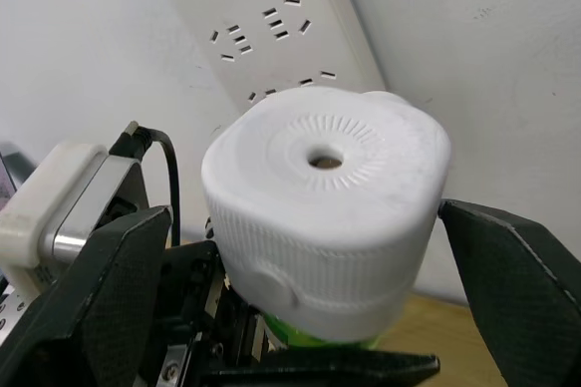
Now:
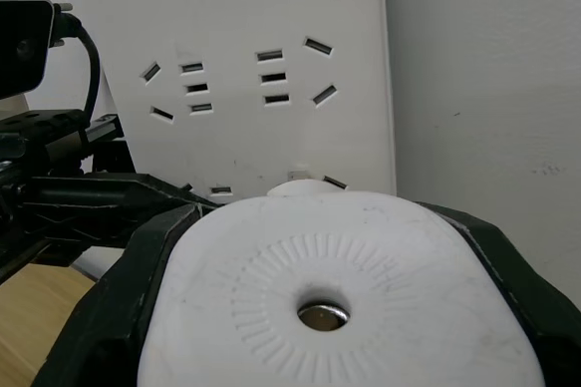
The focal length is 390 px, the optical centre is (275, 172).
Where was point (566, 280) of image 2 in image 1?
[535, 94]
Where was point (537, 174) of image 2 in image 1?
[479, 17]
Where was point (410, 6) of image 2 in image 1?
out of view
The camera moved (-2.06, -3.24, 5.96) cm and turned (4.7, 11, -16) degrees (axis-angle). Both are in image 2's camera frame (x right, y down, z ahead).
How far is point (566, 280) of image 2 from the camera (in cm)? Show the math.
Same point in image 1: (535, 94)
Lens distortion: small
With the camera's turn undone = (535, 94) rotated by (-4.7, -11, 16) degrees = (443, 189)
Disparity in x = 443 - 566 = -123 px
Pixels from centre = 443 - 275 = 168 px
Depth = (focal length · move right - pixels from centre · move ahead) / disparity = (390 · (-2.06) - 168 · 5.96) / (-123) = (-803.4 - 1001.28) / (-123) = -1804.68 / (-123) = 14.7 cm
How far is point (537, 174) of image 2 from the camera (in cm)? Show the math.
Same point in image 1: (479, 17)
Lens distortion: small
With the camera's turn undone = (479, 17) rotated by (-4.7, -11, 16) degrees = (415, 109)
Disparity in x = 415 - 537 = -122 px
Pixels from centre = 415 - 275 = 140 px
Depth = (focal length · move right - pixels from centre · move ahead) / disparity = (390 · (-2.06) - 140 · 5.96) / (-122) = (-803.4 - 834.4) / (-122) = -1637.8 / (-122) = 13.4 cm
